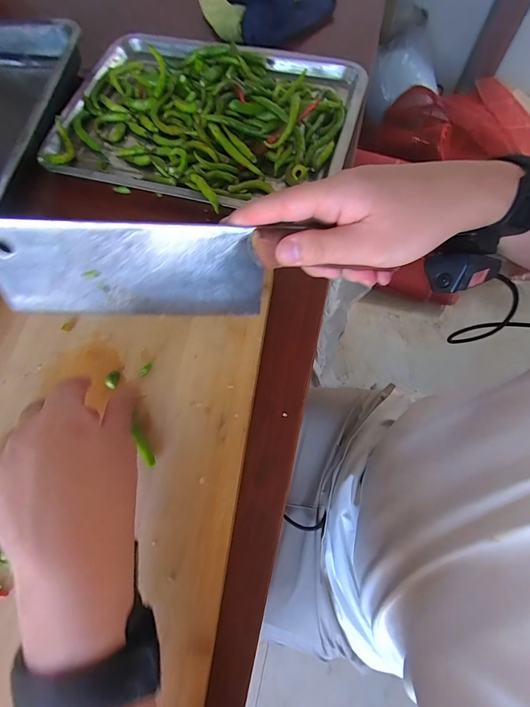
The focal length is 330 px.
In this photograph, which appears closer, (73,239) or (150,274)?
(73,239)

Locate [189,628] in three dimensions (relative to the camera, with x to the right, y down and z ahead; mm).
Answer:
(-56, 203, 242)

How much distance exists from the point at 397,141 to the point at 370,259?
1.173m

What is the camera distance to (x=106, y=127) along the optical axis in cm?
45.6

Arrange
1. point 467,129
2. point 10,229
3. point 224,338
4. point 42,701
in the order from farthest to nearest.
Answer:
1. point 467,129
2. point 224,338
3. point 10,229
4. point 42,701

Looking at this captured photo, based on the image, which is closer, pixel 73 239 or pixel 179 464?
pixel 73 239

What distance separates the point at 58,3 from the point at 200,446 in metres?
1.211

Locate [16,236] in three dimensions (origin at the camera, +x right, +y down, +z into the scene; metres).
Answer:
(-0.160, -0.075, 0.210)

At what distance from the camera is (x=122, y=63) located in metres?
0.491

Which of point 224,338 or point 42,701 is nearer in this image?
point 42,701

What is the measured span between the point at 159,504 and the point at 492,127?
1487 mm

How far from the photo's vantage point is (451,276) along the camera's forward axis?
250mm

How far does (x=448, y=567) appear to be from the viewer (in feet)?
0.744

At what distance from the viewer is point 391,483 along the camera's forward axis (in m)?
0.343

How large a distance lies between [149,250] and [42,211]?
1.062 ft

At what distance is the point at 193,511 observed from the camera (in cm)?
26.8

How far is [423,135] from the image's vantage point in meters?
1.110

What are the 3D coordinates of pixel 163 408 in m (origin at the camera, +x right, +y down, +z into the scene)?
(-0.092, 0.050, 0.298)

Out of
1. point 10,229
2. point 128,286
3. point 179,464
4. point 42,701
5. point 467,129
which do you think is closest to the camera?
point 42,701

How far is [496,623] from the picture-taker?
182 mm

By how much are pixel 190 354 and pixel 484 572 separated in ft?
0.893

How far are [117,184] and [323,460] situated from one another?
0.476 metres

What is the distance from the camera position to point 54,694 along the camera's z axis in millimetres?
144
